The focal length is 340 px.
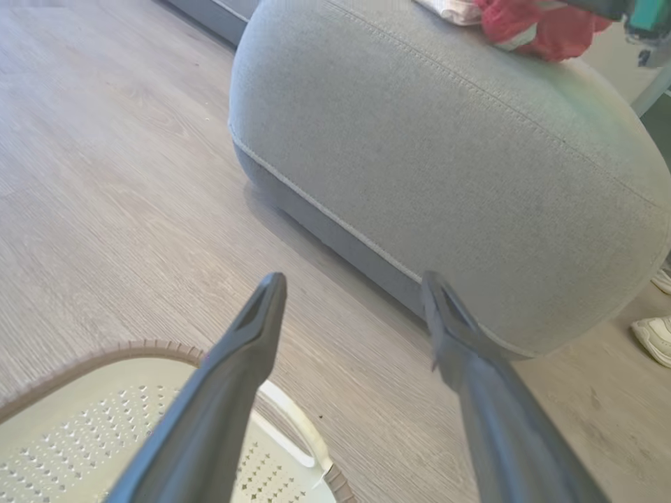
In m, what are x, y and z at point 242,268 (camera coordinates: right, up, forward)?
(-0.134, -0.024, 0.503)

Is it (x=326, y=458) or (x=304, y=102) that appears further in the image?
(x=304, y=102)

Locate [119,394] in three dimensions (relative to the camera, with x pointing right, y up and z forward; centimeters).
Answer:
(-15.2, -10.1, 25.1)

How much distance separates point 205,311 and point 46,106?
1.595 ft

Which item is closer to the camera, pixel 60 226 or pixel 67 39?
pixel 60 226

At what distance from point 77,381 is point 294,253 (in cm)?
35.4

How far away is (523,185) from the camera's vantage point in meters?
0.321

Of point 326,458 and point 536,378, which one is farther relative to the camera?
point 536,378

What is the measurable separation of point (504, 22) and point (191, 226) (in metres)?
0.477

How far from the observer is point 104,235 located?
1.530ft

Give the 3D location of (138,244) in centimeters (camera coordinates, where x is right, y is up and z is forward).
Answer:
(-26.4, 1.0, 47.4)

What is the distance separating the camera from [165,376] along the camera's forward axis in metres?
0.256

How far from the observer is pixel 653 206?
296 millimetres

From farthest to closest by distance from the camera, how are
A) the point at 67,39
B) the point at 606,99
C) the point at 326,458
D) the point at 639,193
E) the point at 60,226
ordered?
the point at 67,39
the point at 60,226
the point at 606,99
the point at 639,193
the point at 326,458

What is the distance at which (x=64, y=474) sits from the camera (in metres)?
0.257

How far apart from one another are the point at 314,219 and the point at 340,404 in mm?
250

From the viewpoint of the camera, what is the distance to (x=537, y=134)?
0.998ft

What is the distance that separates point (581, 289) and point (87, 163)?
69.6 centimetres

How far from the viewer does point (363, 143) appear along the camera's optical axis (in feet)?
1.276

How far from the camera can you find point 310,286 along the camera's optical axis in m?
0.522

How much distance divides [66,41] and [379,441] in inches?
39.16

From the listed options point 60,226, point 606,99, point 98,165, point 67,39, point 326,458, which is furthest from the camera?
point 67,39

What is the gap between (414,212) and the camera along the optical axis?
0.394 metres
